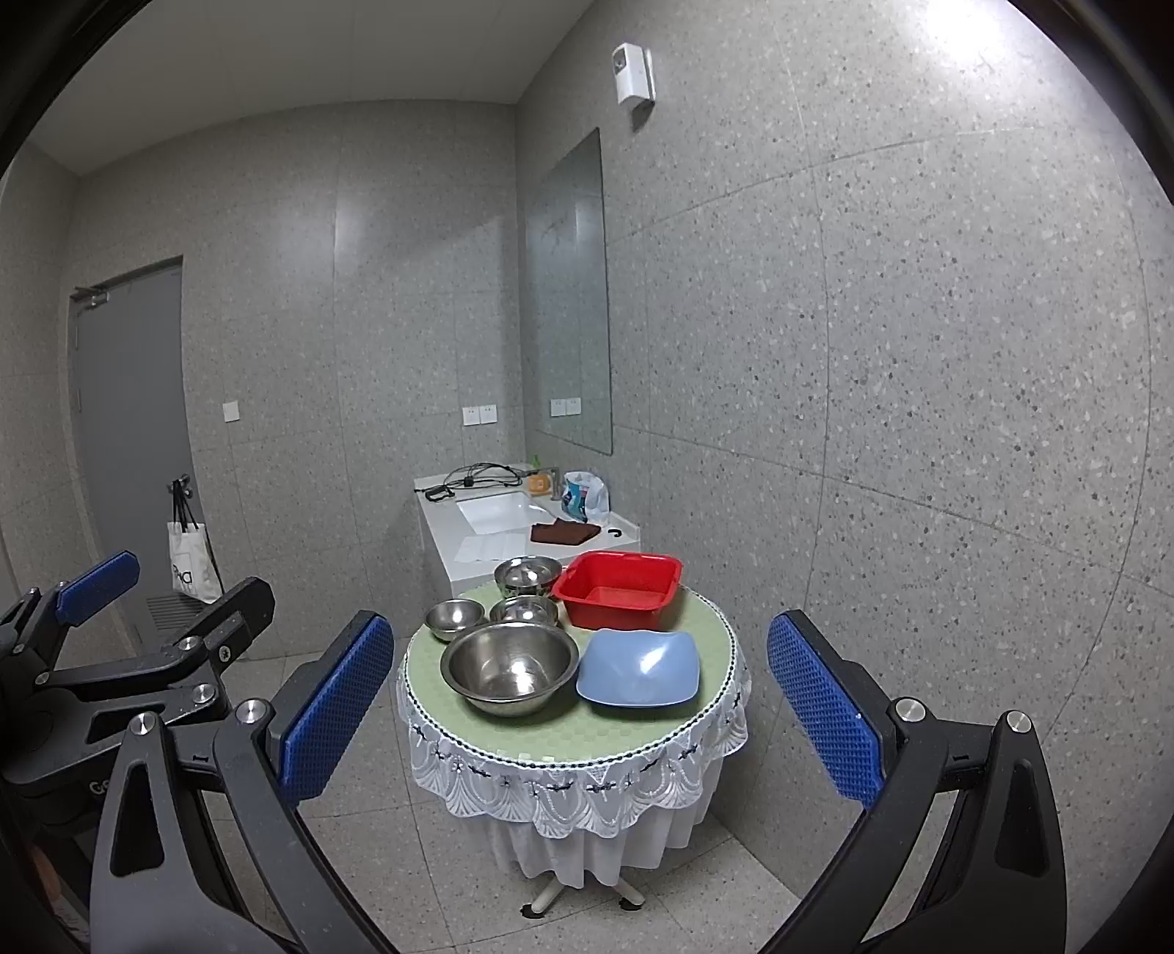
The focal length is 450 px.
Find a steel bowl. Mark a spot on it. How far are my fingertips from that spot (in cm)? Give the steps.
Where the fingertips would meet: at (581, 615), depth ~ 12.9 cm
Steel bowl: at (523, 574), depth ~ 94.9 cm
Ahead = object depth - fingertip depth = 94.9 - 12.9 = 82.0 cm
Right of the fingertips ~ -11.5 cm
Down from the fingertips ~ 14.3 cm
Straight-line distance = sqrt(ahead**2 + right**2 + down**2) = sqrt(82.0**2 + (-11.5)**2 + 14.3**2) = 84.0 cm
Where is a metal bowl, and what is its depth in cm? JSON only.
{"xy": [507, 667], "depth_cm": 71.5}
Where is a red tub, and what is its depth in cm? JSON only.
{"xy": [605, 588], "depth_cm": 99.8}
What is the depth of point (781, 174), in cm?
67.3
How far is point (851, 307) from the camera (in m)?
0.637
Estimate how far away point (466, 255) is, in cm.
198.0
